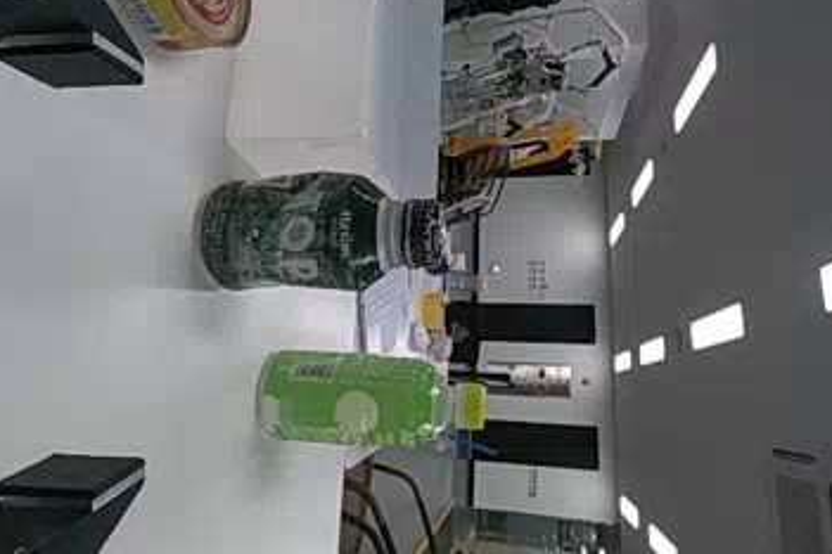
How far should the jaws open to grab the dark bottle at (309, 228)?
Side to side, the width of the dark bottle at (309, 228) is about 0.063 metres.
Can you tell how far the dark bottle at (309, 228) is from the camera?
The camera sees the dark bottle at (309, 228) at a depth of 0.269 metres.
